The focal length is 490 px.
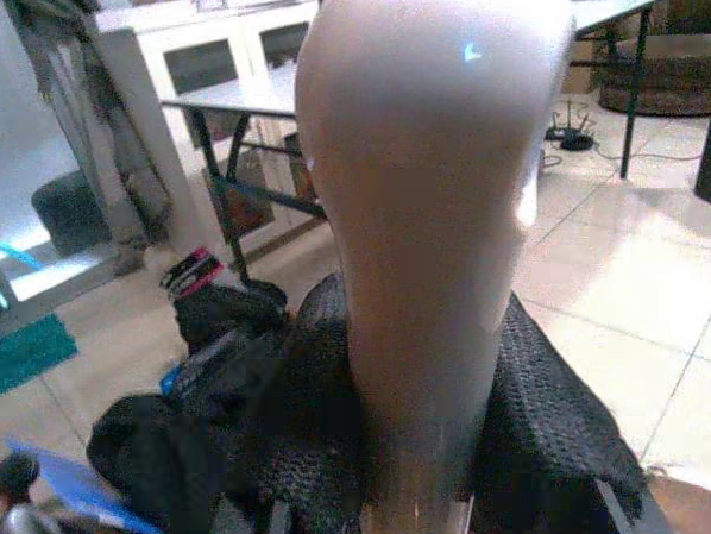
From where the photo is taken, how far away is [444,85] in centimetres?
5.8

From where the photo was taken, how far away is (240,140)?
1.202 meters

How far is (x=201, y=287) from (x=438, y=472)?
3.519 feet

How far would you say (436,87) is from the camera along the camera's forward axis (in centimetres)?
5.8

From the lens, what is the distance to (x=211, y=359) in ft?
3.174

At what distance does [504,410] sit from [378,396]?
1.7 centimetres

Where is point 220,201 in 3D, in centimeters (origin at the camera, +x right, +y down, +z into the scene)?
(-36.2, -17.5, 131.0)

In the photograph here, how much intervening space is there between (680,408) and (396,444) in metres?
1.120

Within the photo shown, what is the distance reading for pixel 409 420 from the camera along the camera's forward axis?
0.060 meters

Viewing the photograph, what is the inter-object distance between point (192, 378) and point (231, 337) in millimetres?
110

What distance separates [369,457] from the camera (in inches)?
2.62

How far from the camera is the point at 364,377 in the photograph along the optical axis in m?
0.061

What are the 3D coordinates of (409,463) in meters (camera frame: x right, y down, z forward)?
(0.007, 0.026, 0.064)

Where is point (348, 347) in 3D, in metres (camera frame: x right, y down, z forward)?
(-0.001, 0.011, 0.063)

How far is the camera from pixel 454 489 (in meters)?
0.069

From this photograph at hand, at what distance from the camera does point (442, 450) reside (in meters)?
0.063

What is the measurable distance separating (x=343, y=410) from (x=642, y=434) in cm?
105.8

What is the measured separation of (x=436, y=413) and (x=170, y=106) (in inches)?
49.43
